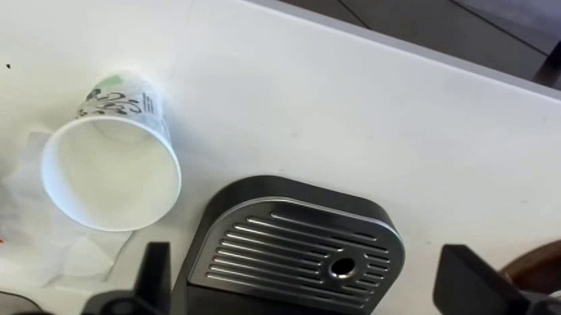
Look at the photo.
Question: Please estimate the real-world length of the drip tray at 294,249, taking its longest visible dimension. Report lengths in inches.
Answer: 7.9 in or so.

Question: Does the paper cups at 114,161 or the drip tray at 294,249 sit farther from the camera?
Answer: the drip tray

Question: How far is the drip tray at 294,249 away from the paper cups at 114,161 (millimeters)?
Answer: It's about 188 mm.

